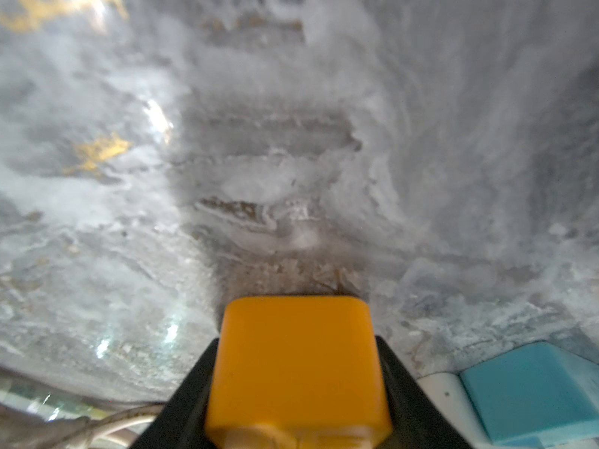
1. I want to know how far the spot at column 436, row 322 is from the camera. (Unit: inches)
roughly 4.2 in
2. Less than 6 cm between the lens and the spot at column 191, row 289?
no
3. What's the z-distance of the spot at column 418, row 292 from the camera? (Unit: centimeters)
roughly 9.0 cm
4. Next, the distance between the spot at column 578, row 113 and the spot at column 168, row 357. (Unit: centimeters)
roughly 14.4 cm
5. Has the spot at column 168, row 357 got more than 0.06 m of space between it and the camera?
yes
